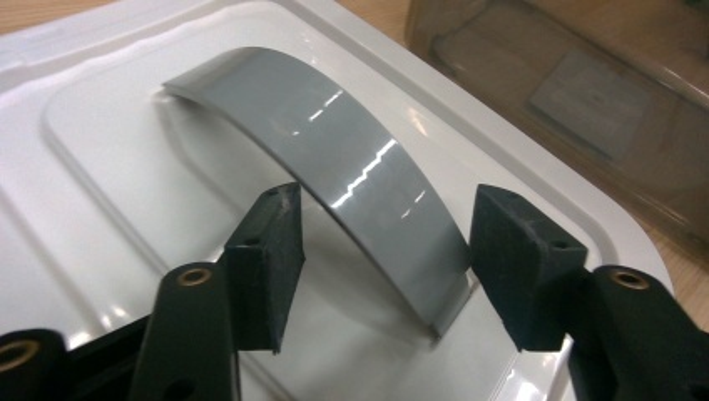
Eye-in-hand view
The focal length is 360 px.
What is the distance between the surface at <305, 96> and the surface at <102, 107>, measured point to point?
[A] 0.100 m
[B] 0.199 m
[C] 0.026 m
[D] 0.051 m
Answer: [A]
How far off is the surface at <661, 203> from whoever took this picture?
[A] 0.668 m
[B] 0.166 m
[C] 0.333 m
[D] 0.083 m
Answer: [B]
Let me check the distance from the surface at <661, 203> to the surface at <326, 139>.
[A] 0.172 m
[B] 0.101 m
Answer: [A]
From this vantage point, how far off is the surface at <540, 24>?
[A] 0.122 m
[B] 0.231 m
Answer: [B]
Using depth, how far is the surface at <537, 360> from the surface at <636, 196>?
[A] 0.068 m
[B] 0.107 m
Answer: [B]
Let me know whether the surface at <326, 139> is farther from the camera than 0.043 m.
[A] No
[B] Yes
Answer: [B]
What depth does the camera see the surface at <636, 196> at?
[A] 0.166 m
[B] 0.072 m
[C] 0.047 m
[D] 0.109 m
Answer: [A]
